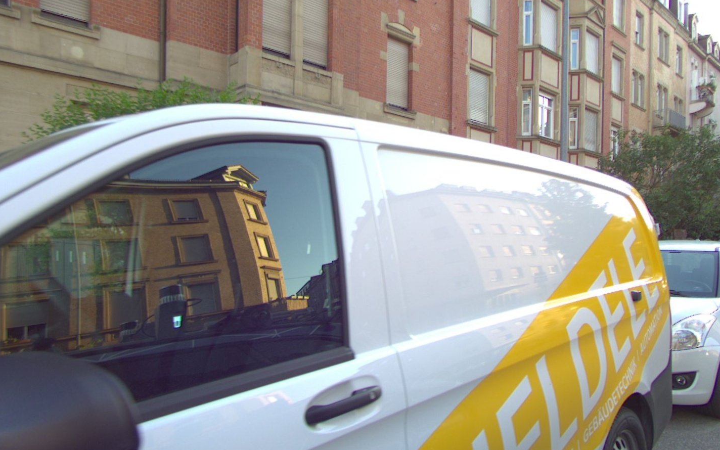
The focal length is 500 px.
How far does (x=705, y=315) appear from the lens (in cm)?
445

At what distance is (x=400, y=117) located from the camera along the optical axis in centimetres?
166

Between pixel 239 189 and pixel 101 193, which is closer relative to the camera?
pixel 101 193

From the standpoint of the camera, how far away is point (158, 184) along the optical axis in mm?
1104

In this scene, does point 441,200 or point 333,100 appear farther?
point 441,200

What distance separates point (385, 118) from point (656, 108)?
3529 centimetres

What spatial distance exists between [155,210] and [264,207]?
33 cm

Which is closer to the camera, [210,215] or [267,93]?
[210,215]

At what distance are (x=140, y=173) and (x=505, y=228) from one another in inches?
50.7

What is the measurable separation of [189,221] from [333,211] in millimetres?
416

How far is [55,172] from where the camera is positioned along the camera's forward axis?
39.3 inches

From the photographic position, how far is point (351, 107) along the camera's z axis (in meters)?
1.52

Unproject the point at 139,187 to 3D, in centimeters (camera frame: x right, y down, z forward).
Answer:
(-47, -8, 106)

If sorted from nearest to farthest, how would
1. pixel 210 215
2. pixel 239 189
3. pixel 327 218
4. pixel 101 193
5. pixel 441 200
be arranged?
pixel 101 193 < pixel 210 215 < pixel 239 189 < pixel 327 218 < pixel 441 200

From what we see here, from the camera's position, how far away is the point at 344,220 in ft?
4.46

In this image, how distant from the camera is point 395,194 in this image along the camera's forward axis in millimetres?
1580

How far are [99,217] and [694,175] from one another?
1788 centimetres

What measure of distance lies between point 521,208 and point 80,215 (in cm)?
144

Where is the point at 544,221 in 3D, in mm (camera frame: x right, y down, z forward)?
(791, -14, 2205)

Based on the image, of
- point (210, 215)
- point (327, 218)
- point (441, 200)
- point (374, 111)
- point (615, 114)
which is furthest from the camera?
point (615, 114)

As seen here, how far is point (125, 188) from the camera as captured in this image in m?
1.05

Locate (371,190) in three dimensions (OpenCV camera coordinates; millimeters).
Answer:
(33, -97, 1502)

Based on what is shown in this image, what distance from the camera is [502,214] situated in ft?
6.19
